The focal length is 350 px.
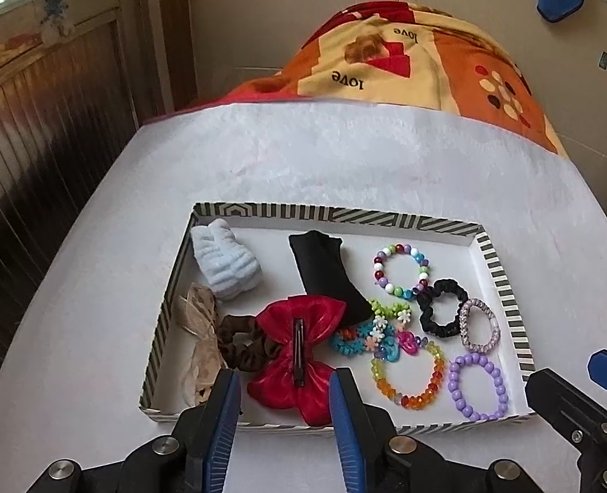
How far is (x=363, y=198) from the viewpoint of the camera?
447 millimetres

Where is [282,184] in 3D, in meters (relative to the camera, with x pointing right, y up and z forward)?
(-0.027, 0.081, 0.449)

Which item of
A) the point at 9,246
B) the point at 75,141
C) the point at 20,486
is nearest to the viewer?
the point at 20,486

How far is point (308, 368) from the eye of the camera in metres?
0.256

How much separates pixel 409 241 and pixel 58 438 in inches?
16.29

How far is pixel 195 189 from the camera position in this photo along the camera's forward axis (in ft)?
1.437

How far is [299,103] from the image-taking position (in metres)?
0.498

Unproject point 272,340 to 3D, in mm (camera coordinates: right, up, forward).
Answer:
(-25, -76, 276)

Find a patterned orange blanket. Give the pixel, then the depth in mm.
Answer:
(412, 58), 550 mm

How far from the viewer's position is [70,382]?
24.9cm

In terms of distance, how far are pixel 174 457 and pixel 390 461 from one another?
5.1 centimetres

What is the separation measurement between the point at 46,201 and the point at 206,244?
329mm

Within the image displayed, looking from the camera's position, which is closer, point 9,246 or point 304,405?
point 304,405

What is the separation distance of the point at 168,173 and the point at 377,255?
0.299m

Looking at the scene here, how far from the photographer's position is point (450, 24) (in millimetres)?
598

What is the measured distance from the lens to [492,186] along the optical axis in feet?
1.521

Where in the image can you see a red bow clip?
[300, 357]

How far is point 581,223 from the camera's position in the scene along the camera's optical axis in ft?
1.496

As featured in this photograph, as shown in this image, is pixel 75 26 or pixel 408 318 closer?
pixel 408 318

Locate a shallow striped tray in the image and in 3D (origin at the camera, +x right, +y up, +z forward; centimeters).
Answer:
(499,269), at (21.1, -2.0, 33.6)

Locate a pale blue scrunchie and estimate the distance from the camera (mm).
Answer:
(223,261), 309 mm
